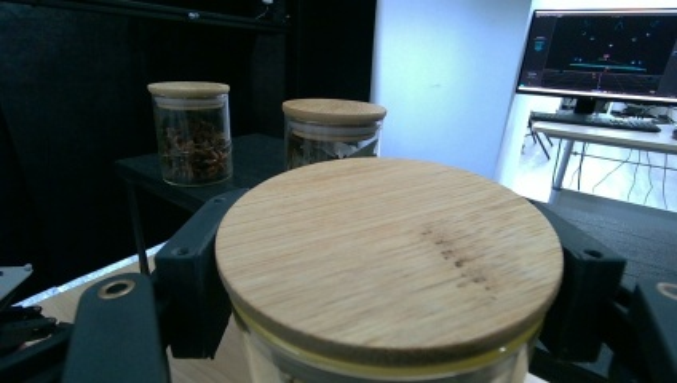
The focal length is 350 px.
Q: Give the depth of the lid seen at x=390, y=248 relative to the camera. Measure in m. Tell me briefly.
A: 0.07 meters or so.
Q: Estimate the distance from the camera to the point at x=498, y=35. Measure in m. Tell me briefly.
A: 1.55 meters, roughly.
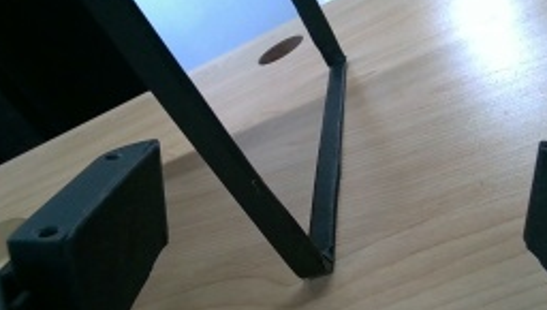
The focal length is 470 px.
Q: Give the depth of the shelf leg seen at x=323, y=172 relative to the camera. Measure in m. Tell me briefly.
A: 0.24 meters or so.
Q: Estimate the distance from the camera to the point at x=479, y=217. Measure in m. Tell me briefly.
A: 0.16 meters, roughly.
